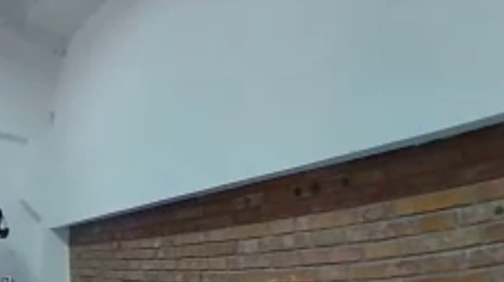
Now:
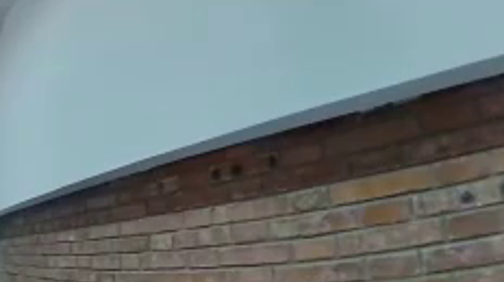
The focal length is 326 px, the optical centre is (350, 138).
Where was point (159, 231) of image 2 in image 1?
[246, 237]
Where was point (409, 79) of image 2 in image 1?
[455, 125]
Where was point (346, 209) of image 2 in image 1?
[405, 219]
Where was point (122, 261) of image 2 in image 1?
[210, 263]
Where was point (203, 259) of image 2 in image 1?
[287, 259]
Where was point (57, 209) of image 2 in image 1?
[140, 219]
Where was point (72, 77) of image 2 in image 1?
[158, 107]
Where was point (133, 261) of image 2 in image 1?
[221, 263]
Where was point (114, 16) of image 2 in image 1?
[195, 56]
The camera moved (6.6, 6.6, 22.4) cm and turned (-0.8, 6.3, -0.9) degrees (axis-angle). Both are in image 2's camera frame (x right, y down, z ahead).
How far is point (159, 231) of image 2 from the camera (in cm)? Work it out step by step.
In image 1: (246, 237)
Lens distortion: too large to triangulate
Depth: about 92.2 cm
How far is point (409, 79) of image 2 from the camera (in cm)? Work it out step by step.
In image 1: (455, 125)
Lens distortion: small
Corrected for the turn = (455, 125) rotated by (0.8, -6.3, 0.9) degrees = (417, 122)
Disparity in y = 122 - 79 = 43 px
Pixels from centre = 122 - 138 = -16 px
Depth = (focal length * move down - pixels from centre * move ahead) / disparity = (326 * 6.6 - (-16) * 22.4) / 43 = (2151.6 - (-358.4)) / 43 = 2510 / 43 = 58.4 cm
